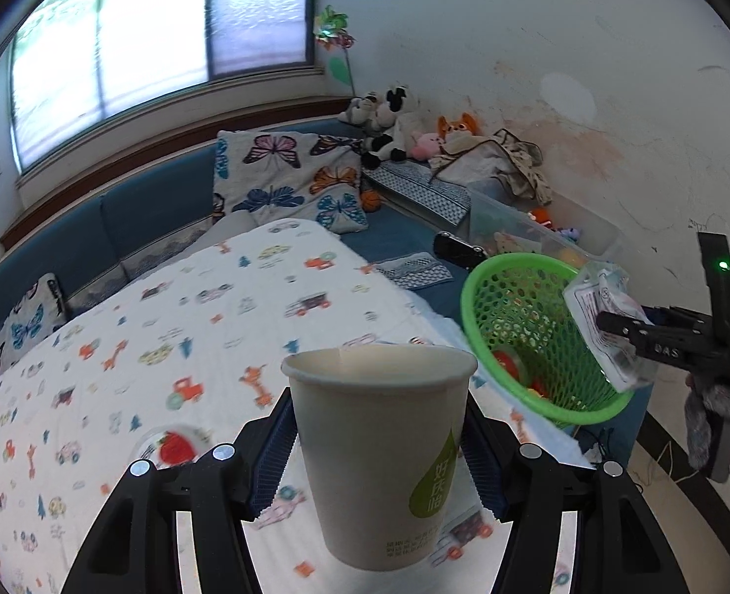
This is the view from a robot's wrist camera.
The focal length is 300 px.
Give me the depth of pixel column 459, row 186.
The distance between the camera and pixel column 459, row 186 comes out to 93 centimetres.

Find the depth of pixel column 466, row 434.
Seen from the camera, pixel column 466, row 434 lies at a depth of 9 centimetres.

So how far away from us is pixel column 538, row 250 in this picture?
The distance from the camera to pixel column 538, row 250 is 68 centimetres.

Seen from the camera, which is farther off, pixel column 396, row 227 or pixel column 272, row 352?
Between pixel column 396, row 227 and pixel column 272, row 352, the one lying at greater depth is pixel column 396, row 227.

